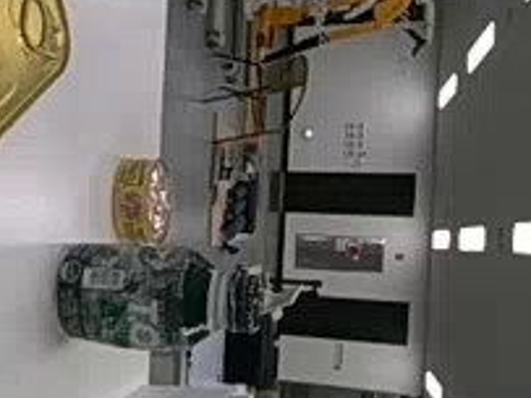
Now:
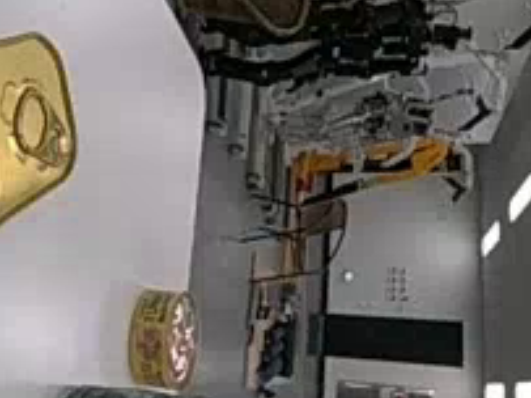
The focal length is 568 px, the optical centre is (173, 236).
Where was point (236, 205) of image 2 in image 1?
[197, 64]
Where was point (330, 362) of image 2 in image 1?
[290, 217]
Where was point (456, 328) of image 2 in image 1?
[409, 180]
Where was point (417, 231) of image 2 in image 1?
[376, 86]
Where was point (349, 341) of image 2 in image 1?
[307, 197]
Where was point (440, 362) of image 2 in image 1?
[392, 213]
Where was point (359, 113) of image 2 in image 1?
out of view
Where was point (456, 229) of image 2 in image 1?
[414, 82]
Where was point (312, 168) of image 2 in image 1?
[273, 22]
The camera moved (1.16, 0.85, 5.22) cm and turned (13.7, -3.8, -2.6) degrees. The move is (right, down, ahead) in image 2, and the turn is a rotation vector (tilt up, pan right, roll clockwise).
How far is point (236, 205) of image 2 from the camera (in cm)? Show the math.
Same point in image 1: (197, 64)
Lens distortion: small
Without the rotation = (197, 64) rotated by (-13.7, 3.8, 2.6) degrees = (238, 206)
Shift in x = 238 − 236 = 2 px, too small to triangulate
Depth by eye ≈ 417.2 cm
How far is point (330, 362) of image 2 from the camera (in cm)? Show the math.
Same point in image 1: (290, 217)
Lens distortion: small
Without the rotation = (290, 217) rotated by (-13.7, 3.8, 2.6) degrees = (331, 362)
Shift in x = 331 − 330 = 1 px, too small to triangulate
Depth by eye ≈ 785.9 cm
